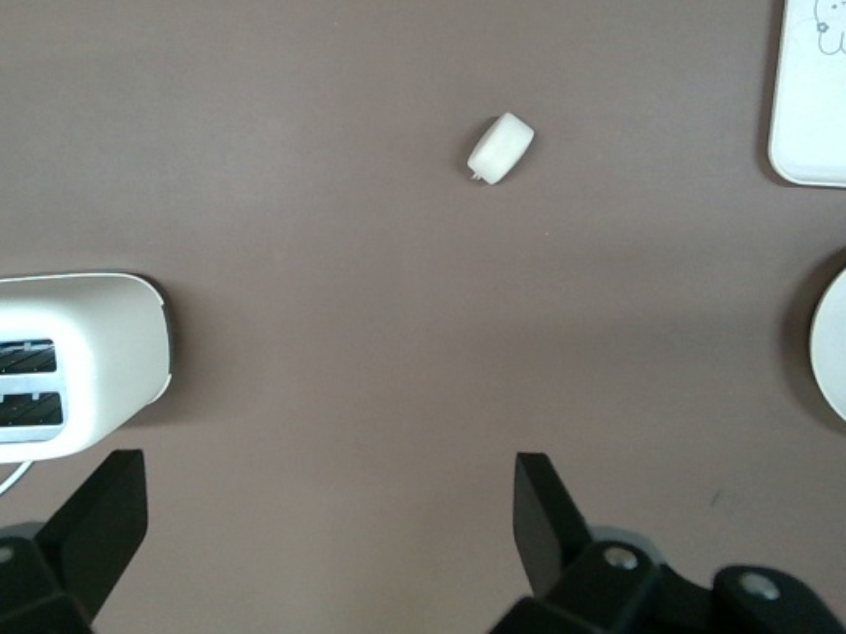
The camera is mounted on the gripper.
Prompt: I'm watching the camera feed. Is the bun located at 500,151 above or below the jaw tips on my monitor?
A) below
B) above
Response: B) above

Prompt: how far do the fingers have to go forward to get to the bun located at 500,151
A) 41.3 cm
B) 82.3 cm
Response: A) 41.3 cm

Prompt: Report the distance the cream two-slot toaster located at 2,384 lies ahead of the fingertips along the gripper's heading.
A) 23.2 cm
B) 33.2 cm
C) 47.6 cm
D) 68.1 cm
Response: B) 33.2 cm

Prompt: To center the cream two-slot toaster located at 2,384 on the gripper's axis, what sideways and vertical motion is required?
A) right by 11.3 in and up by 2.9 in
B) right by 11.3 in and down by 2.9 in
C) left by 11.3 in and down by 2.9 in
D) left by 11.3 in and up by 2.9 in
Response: C) left by 11.3 in and down by 2.9 in

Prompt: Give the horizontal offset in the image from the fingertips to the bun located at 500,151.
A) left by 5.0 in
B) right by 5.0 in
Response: B) right by 5.0 in

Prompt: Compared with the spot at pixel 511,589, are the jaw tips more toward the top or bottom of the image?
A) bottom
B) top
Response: B) top

